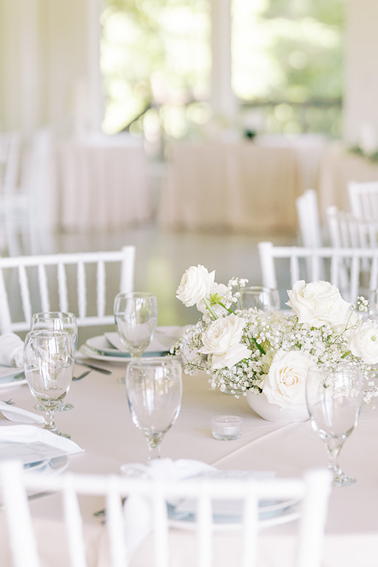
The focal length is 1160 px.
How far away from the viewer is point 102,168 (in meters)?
11.1

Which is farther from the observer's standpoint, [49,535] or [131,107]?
[131,107]

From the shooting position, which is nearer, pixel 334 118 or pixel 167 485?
pixel 167 485

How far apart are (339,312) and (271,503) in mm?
561

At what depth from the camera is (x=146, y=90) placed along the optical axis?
42.8ft

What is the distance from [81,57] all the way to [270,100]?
2346mm

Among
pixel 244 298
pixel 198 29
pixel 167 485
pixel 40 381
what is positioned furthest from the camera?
pixel 198 29

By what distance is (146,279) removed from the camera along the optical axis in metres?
8.00

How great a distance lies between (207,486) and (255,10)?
11449mm

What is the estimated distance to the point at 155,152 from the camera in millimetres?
12906

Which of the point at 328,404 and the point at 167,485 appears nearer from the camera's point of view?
the point at 167,485

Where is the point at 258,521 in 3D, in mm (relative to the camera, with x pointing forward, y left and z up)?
(1645, -100, -340)

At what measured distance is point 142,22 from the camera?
42.5 feet

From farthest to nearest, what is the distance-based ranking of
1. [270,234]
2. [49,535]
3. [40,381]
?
[270,234]
[40,381]
[49,535]

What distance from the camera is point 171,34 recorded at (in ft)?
41.8

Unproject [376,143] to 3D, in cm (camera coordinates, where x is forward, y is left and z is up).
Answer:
(1156, -189, 141)

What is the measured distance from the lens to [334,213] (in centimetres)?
431

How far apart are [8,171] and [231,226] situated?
2.46 meters

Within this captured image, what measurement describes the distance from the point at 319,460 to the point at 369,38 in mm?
10151

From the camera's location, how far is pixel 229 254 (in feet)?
30.3

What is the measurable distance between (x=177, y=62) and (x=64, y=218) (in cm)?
277

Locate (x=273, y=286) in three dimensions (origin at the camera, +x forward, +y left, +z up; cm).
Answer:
(292, -21, -1)

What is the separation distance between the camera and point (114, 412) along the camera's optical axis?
231 centimetres
